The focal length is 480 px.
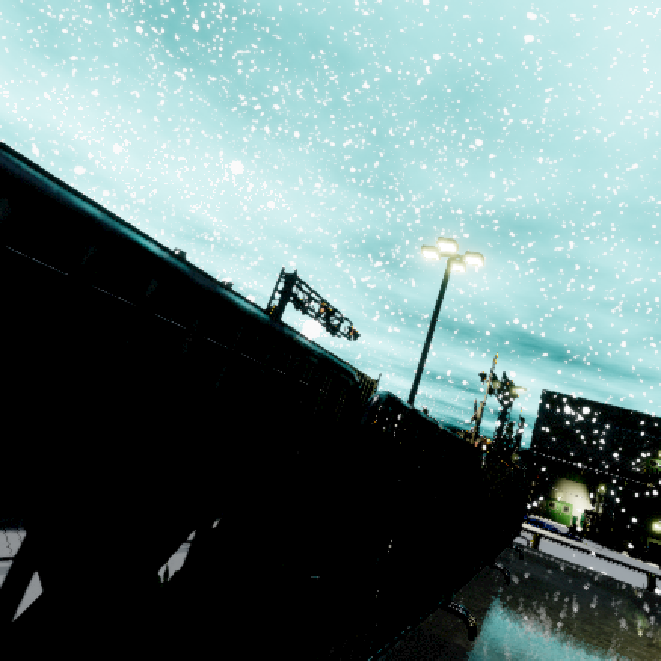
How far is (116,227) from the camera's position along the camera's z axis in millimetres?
564

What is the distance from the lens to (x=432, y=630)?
2.71 meters

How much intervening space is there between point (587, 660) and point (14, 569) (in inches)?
139

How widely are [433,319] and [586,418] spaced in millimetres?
50426

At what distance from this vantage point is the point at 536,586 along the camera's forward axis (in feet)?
15.8

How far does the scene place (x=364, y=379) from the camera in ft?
49.8

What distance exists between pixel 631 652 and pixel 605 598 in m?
2.21

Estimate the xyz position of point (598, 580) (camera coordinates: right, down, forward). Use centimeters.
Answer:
(372, 341, 655)

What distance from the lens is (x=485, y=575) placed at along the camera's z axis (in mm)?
4567

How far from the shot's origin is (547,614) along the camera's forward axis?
379 cm

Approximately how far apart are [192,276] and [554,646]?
3.51 metres

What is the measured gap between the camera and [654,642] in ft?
12.9

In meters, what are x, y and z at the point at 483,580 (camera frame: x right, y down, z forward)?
(1.39, 2.19, 4.35)

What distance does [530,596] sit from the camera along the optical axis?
4.25 meters

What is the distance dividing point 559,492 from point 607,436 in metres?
8.93

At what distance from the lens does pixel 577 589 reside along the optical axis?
534 cm

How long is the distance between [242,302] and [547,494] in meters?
65.7

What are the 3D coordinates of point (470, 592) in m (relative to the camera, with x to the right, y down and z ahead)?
(1.10, 1.98, 3.78)
